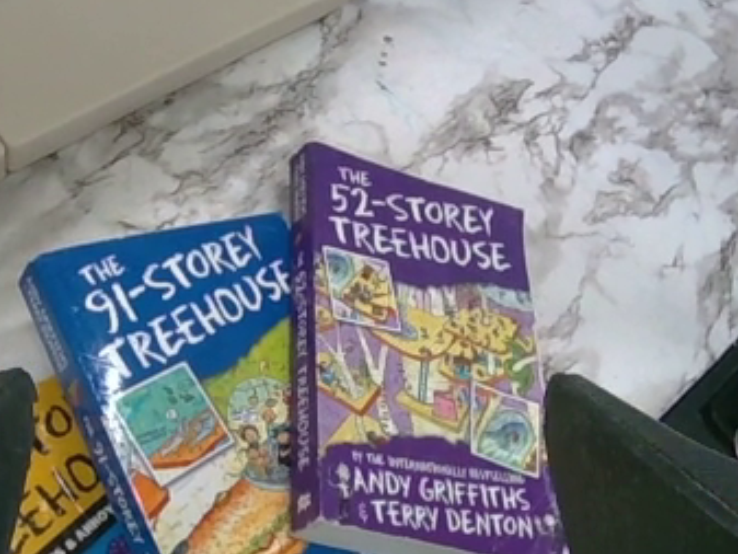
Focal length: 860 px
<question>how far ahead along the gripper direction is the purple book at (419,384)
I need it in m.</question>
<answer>0.133 meters.</answer>
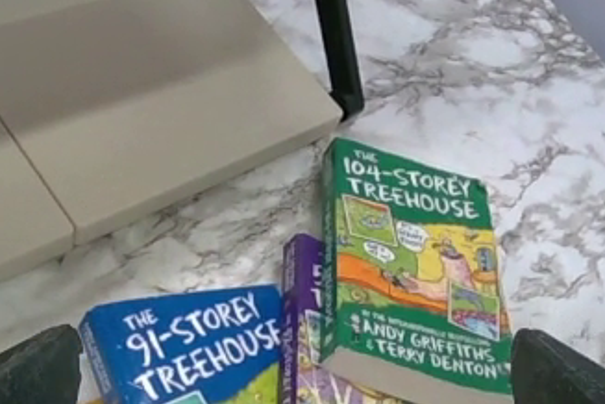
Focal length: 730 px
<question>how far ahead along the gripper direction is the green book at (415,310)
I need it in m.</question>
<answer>0.189 meters.</answer>
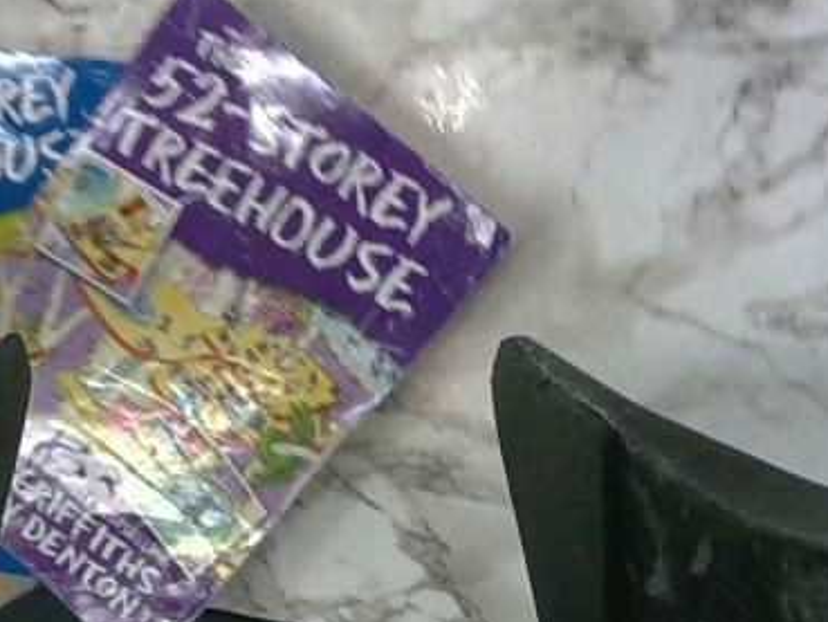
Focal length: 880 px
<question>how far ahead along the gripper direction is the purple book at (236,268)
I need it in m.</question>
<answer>0.093 meters.</answer>
